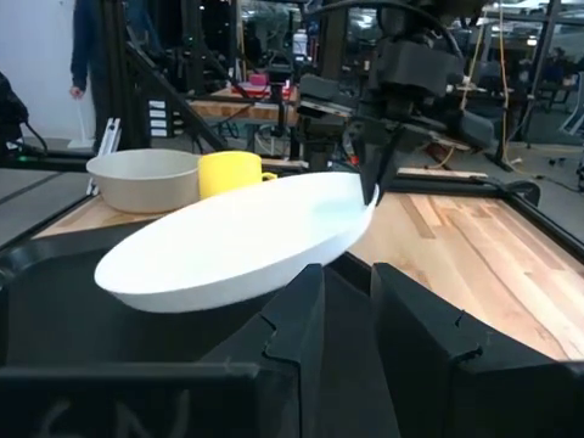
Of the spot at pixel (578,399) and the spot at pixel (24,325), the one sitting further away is the spot at pixel (24,325).
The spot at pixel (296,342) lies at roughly 0.065 meters from the camera.
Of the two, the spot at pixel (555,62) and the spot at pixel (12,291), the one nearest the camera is the spot at pixel (12,291).
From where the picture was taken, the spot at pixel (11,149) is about 0.804 meters away.
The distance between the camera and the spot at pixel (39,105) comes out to 3.908 meters.
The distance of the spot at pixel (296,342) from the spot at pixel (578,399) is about 0.040 meters.
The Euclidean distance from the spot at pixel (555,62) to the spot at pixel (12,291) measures 5.132 meters.
